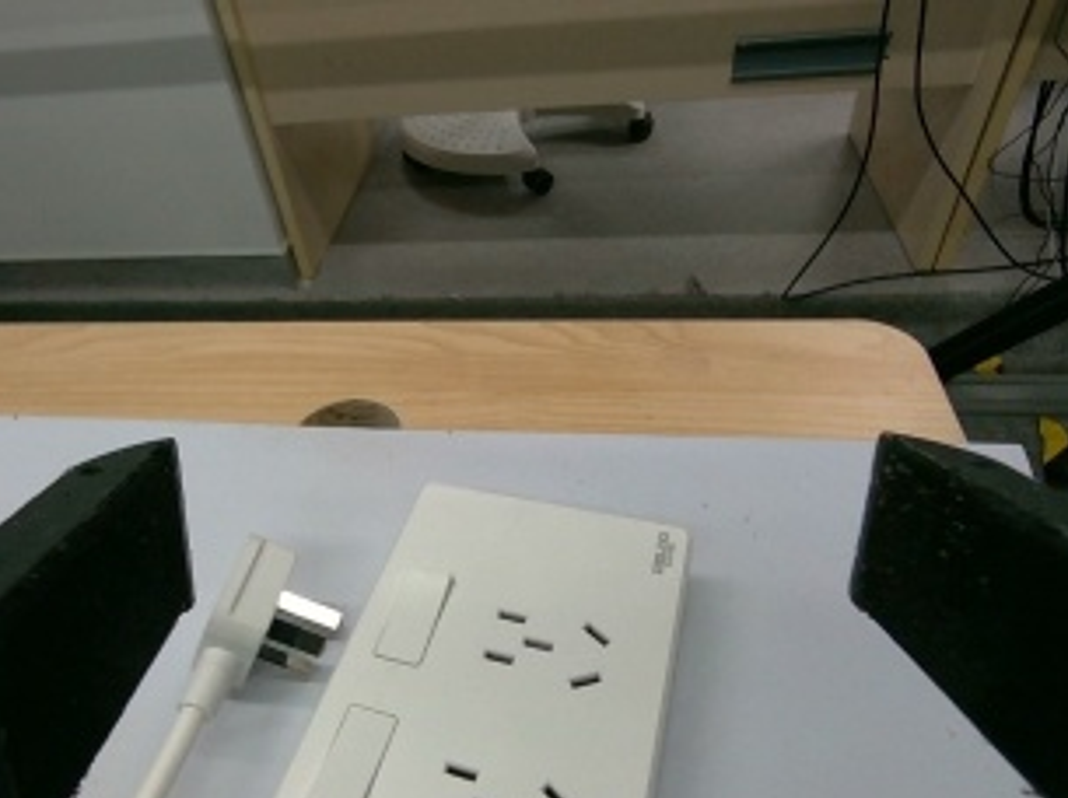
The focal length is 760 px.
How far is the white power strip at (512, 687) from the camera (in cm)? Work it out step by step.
True size ~ 8.4 cm
Endpoints: (344, 661), (663, 712)
Apparent size = sqrt((663 - 344)**2 + (712 - 661)**2) = 323 px
Distance from the camera = focal length * true size / apparent size = 760 * 8.4 / 323 = 19.8 cm
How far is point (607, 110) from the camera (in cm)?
191.8
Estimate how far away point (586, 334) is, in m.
0.373
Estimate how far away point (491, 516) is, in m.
0.238
